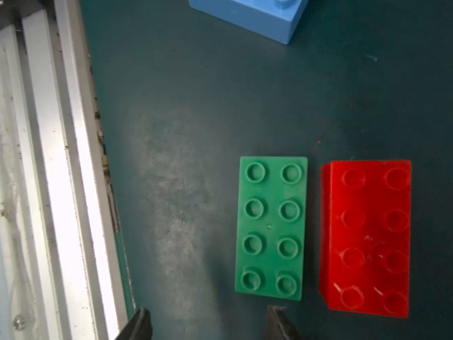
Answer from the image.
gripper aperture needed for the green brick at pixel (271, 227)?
roughly 3.2 centimeters
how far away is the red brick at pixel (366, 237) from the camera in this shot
roughly 9.6 centimeters
